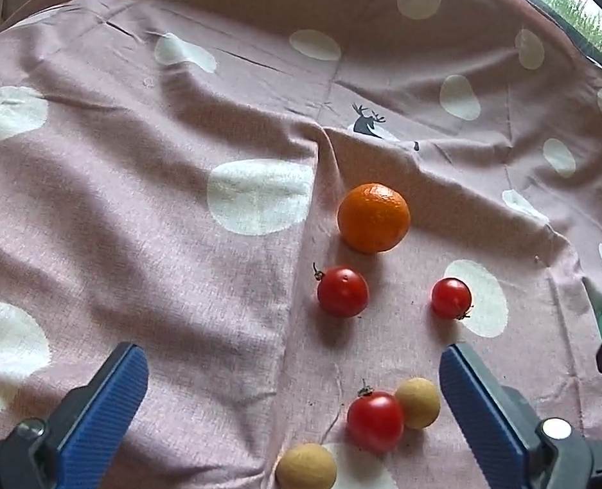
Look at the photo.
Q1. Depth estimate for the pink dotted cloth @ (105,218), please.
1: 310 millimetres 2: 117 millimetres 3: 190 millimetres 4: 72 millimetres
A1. 3

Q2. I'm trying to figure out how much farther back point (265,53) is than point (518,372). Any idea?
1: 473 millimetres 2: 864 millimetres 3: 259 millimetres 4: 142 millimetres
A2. 4

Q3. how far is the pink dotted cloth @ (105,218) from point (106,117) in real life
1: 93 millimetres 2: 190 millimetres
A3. 1

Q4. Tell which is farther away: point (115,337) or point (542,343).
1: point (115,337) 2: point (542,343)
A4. 2

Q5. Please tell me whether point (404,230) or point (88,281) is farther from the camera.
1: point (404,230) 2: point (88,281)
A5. 1

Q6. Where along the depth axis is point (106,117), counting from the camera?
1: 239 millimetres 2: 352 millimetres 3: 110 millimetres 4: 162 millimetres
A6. 1

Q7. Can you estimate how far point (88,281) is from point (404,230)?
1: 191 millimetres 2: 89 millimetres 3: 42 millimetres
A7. 1

